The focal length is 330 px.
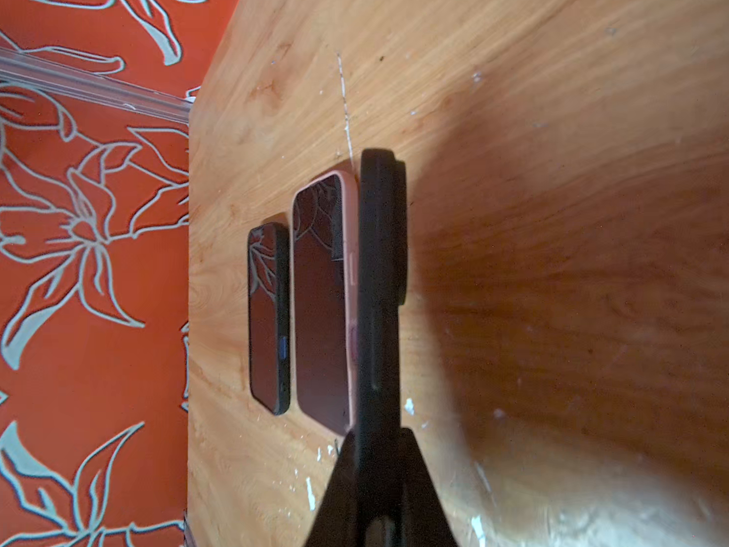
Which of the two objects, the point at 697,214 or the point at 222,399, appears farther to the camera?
the point at 222,399

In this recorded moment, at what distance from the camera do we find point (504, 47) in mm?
122

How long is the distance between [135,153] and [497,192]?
74.2 cm

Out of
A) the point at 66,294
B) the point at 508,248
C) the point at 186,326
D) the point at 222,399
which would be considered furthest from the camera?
the point at 186,326

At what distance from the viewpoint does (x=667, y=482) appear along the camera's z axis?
8.8 centimetres

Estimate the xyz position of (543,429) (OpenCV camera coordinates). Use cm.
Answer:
(6.2, 5.0, 11.4)

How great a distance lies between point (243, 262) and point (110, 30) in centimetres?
42.2

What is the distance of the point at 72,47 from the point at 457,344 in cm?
72.7

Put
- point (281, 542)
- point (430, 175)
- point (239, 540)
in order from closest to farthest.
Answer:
point (430, 175), point (281, 542), point (239, 540)

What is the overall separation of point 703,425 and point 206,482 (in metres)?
0.591

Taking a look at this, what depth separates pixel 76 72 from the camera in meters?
0.581

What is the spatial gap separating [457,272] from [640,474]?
0.082 meters

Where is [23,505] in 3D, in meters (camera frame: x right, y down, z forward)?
(-0.516, 0.328, 0.546)

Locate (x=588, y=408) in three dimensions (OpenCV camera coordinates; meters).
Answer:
(0.070, 0.039, 0.103)

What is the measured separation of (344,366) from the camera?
7.72 inches

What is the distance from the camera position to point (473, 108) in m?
0.134

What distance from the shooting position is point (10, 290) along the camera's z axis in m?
0.547

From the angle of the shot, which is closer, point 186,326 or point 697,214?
point 697,214

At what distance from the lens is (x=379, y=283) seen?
8.0 centimetres

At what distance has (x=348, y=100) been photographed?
210 mm

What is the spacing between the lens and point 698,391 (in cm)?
8.2

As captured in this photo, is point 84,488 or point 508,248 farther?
point 84,488
